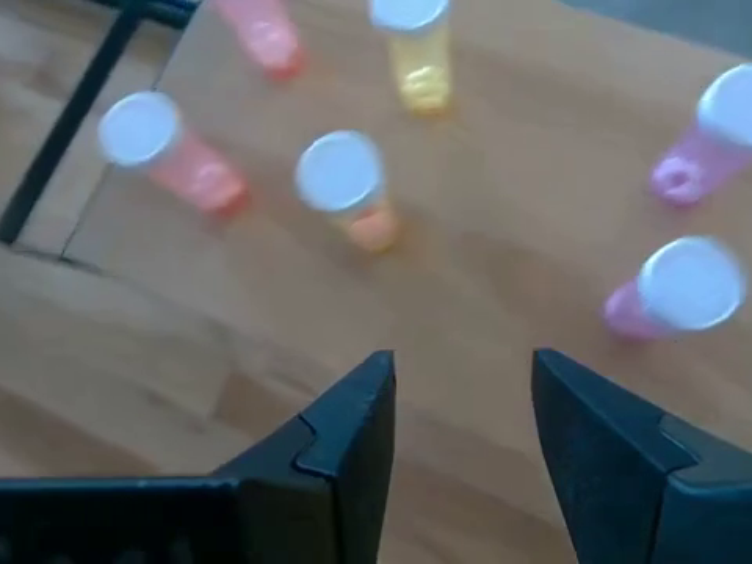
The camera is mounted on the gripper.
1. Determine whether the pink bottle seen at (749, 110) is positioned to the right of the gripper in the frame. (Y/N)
Y
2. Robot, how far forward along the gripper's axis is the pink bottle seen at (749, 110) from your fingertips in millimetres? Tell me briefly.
Estimated 68 mm.
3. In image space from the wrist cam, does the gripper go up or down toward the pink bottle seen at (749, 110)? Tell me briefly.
In the picture, up.
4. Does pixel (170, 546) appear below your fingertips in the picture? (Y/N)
Y.
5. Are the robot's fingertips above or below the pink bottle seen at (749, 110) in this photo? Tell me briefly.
The robot's fingertips appear below the pink bottle seen at (749, 110) in the photo.
